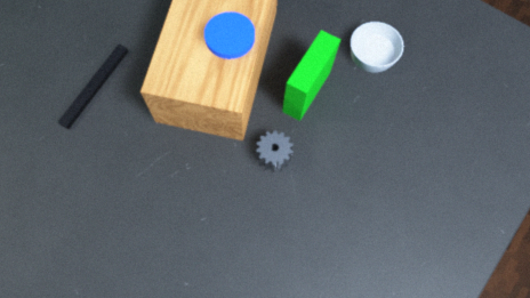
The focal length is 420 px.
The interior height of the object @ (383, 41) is 1.4 cm.
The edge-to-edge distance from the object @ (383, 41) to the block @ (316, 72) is 2.6 cm.
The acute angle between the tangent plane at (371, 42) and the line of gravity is 90 deg.
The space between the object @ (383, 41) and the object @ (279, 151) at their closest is 11.3 cm.
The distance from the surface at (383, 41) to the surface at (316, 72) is 12.0 cm.
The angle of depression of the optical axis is 68 deg.
